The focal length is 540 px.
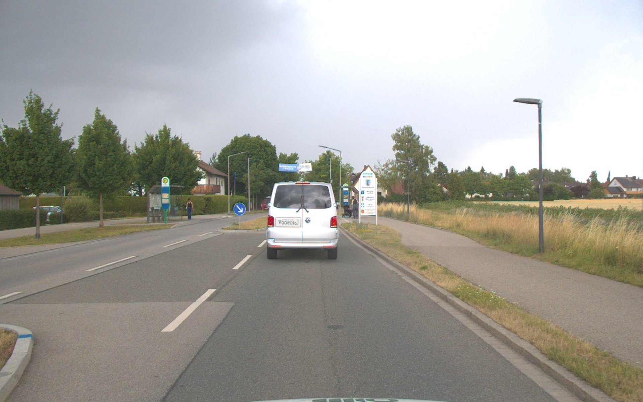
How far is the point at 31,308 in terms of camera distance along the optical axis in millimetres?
7674

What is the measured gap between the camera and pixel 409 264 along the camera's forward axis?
12455 millimetres

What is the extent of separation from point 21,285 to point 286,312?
5580 millimetres

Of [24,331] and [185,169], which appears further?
[185,169]

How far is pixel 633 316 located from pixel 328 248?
7299mm

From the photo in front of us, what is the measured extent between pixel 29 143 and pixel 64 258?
11.9 m

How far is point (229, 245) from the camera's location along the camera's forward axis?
59.7 ft

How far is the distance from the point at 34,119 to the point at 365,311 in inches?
900

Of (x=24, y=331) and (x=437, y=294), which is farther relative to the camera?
(x=437, y=294)

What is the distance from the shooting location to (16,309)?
7533 mm

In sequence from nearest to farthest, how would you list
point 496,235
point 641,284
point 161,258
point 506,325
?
point 506,325
point 641,284
point 161,258
point 496,235

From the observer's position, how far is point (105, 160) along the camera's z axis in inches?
1247

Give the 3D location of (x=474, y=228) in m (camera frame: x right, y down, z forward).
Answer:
(6.60, 1.31, 24.26)

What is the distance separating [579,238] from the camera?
14.3 meters

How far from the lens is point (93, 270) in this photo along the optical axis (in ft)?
39.1

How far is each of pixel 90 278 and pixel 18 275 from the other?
2.06 meters

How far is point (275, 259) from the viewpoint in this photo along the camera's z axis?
550 inches

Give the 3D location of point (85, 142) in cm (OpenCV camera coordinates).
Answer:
(-1415, -309, 3169)

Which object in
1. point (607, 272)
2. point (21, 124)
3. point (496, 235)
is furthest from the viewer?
point (21, 124)

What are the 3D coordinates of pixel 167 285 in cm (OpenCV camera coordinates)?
(-284, 148, 962)

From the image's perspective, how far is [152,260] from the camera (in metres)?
13.7

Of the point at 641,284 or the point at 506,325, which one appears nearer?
the point at 506,325

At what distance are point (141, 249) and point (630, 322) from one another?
14.2 meters
